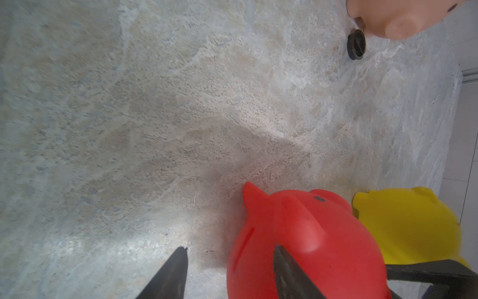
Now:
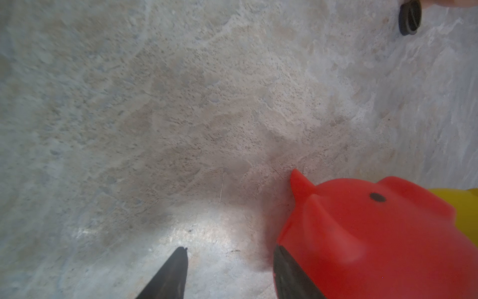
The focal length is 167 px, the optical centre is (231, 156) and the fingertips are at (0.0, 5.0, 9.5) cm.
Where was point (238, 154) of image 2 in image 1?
[210, 164]
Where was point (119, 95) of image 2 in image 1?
[100, 117]
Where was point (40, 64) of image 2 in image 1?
[29, 93]
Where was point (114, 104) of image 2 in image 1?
[95, 125]
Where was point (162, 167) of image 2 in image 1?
[139, 178]
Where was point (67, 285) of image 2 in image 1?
[49, 289]
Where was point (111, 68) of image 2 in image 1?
[93, 95]
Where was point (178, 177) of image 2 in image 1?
[155, 186]
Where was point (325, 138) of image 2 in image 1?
[289, 148]
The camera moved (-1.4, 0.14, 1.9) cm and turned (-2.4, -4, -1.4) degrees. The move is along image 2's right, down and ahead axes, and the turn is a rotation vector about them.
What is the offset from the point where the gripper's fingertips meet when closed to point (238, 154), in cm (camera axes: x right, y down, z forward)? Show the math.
In image 1: (210, 164)
Lens distortion: small, but non-square pixels can throw off triangulation
Estimated depth ≈ 12.5 cm
Right of the camera = (x - centre x) × depth / focal length = (238 - 231) × 12.5 / 167 = 0.5 cm
Down from the camera = (y - centre y) × depth / focal length = (154 - 156) × 12.5 / 167 = -0.1 cm
From the fingertips = (right, down, depth) - fingertips = (0.5, -0.1, 12.5) - (0.0, 5.0, 9.5) = (0.5, -5.1, 3.0) cm
If I closed now, would that point be between the fingertips? no
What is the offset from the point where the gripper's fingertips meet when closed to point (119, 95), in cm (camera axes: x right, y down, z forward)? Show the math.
In image 1: (100, 117)
Lens distortion: small, but non-square pixels can throw off triangulation
Estimated depth ≈ 9.0 cm
Right of the camera ≈ -6.0 cm
Down from the camera ≈ -3.1 cm
From the fingertips = (right, down, depth) - fingertips = (-6.0, -3.1, 9.0) - (0.0, 5.0, 9.5) = (-6.0, -8.1, -0.5) cm
If I closed now, would that point be between the fingertips? no
